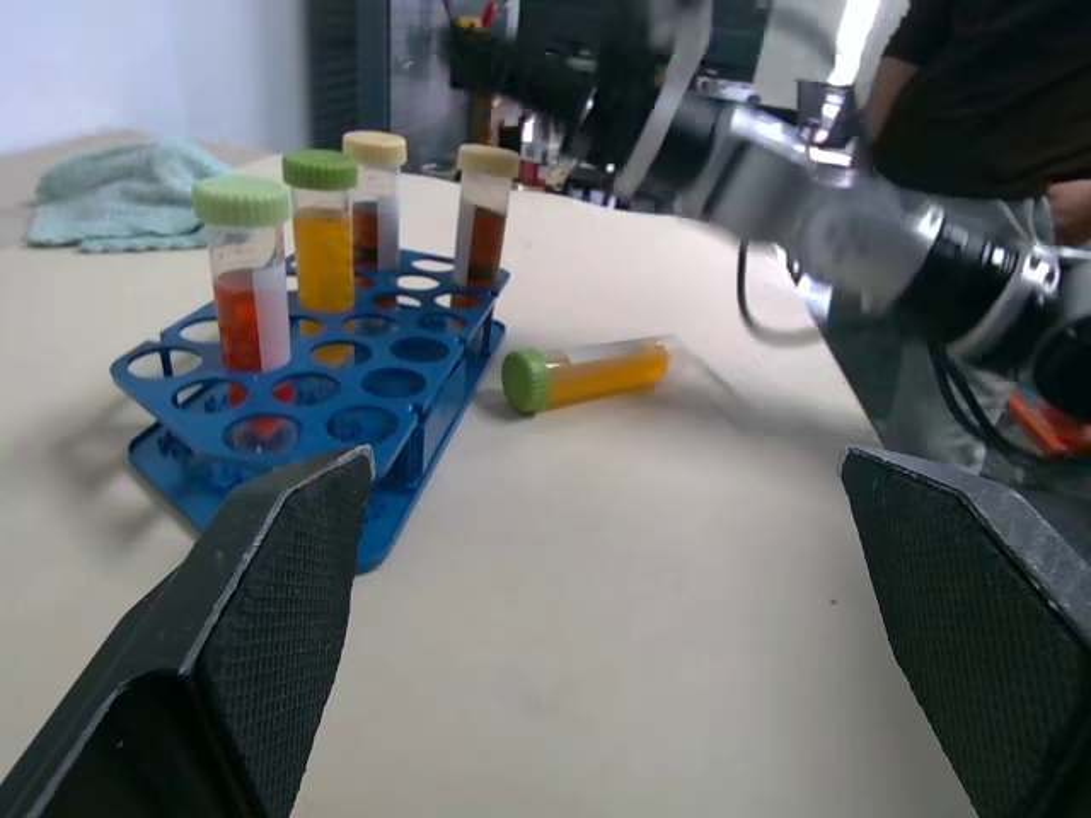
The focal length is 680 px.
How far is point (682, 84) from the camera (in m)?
0.32
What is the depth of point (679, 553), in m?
0.28
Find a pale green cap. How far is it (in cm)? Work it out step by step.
Location: (524, 374)
Edges: (526, 350), (526, 413)
Span in pixels = 413 - 350 = 63 px
Real span ~ 3.3 cm
Distance = focal length * real span / span in pixels = 680 * 3.3 / 63 = 35.6 cm
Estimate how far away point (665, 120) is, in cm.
32.4
